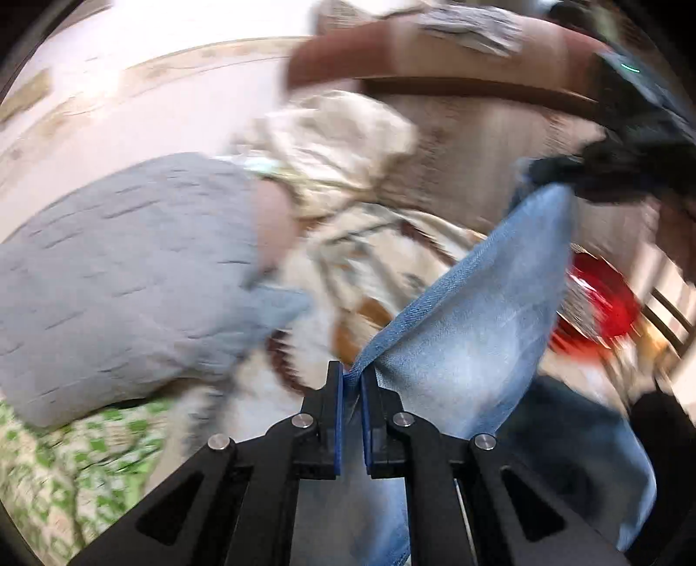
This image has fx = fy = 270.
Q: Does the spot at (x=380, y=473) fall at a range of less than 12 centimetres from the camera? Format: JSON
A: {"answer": true}
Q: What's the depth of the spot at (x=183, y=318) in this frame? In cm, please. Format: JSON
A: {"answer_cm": 29.5}
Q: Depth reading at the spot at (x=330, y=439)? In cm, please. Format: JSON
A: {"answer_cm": 6.8}
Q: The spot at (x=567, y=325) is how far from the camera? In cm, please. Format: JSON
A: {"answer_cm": 28.6}
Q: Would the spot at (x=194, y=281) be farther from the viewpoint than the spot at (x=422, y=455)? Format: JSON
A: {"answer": true}
